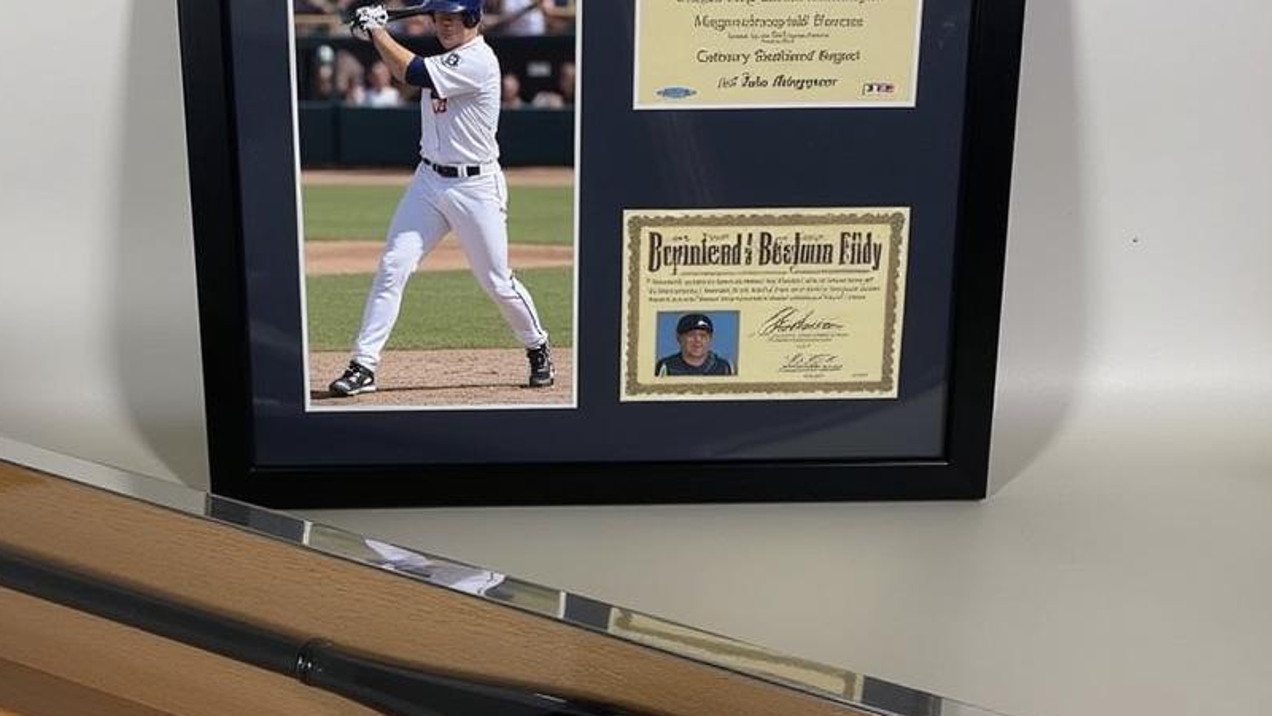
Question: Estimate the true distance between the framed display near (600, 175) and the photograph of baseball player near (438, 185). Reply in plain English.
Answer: Taking depth into account, the framed display near (600, 175) and the photograph of baseball player near (438, 185) are 10.3 cm apart.

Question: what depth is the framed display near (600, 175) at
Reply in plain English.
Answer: The z-distance from the camera to the framed display near (600, 175) is 192.5 cm.

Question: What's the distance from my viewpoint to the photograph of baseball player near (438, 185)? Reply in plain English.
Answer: In camera coordinates, the photograph of baseball player near (438, 185) has a depth of 191.9 cm.

